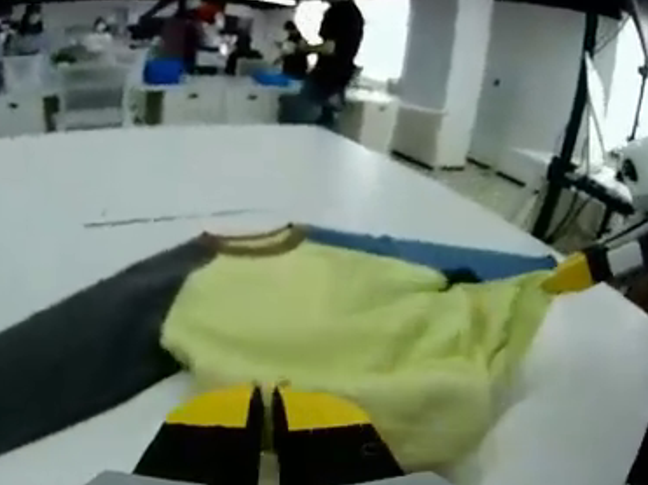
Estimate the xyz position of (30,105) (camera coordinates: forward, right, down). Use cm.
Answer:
(153.5, -166.2, -80.0)

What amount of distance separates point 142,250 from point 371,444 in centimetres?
38.1

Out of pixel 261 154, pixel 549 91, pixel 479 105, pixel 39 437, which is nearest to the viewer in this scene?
pixel 39 437

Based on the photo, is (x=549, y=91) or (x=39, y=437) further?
(x=549, y=91)

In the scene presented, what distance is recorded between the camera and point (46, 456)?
6.16 inches

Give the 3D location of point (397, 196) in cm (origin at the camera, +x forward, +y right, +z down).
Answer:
(71.4, 14.5, -8.9)

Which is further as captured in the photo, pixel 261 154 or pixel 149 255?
pixel 261 154

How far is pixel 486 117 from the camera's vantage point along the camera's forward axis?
4616mm

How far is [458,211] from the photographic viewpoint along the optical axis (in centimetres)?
69.8

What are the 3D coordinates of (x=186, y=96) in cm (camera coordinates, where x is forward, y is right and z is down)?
(209.4, -84.7, -92.4)

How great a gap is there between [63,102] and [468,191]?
11.970 ft

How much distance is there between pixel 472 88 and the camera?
4.133 m

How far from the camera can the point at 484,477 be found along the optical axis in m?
0.213

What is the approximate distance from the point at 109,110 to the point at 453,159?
3.902 metres

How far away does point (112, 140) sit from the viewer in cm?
76.2

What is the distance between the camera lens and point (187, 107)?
212.4 centimetres

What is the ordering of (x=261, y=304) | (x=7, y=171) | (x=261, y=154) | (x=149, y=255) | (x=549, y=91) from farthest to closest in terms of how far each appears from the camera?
1. (x=549, y=91)
2. (x=261, y=154)
3. (x=7, y=171)
4. (x=149, y=255)
5. (x=261, y=304)

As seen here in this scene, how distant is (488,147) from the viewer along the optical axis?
468.1 cm

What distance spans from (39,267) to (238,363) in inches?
10.08

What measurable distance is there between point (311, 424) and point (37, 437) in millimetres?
212

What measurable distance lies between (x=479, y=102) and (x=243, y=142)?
4.794 m

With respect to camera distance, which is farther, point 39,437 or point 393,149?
point 393,149

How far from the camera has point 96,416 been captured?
0.198 metres
